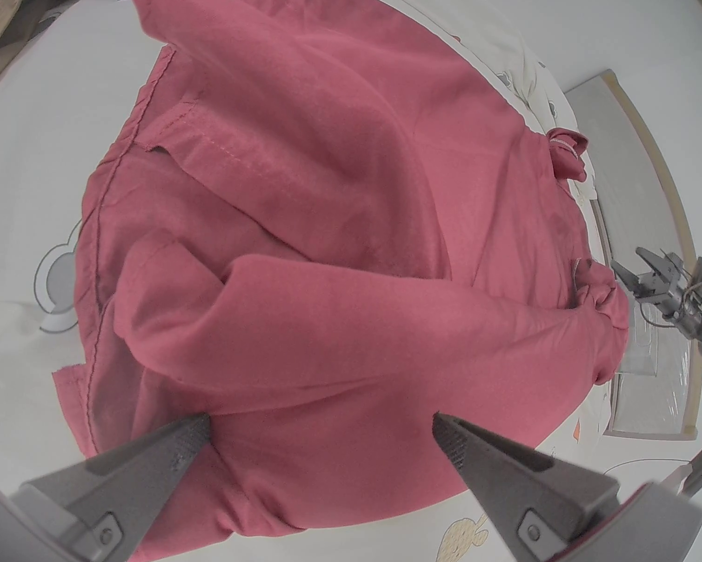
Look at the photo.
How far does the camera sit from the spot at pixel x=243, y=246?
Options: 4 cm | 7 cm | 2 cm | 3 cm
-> 7 cm
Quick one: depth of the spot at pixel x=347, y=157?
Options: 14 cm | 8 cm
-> 8 cm
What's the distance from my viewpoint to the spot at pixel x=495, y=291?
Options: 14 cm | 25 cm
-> 14 cm
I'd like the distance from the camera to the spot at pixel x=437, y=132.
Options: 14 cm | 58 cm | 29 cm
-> 14 cm
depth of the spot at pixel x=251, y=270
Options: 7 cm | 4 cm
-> 7 cm
